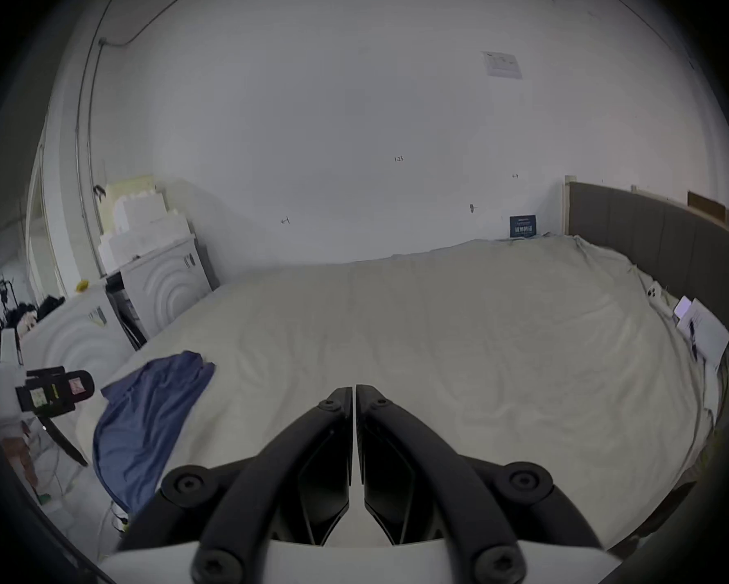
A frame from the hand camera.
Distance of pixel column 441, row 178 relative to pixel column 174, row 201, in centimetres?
About 169 cm
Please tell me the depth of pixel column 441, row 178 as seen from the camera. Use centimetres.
About 102 cm
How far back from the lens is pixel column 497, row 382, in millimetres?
About 367 mm
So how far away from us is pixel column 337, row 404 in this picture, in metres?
About 0.09 m
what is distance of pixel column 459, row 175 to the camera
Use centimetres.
About 100 cm
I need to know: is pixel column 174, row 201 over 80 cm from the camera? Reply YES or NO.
YES
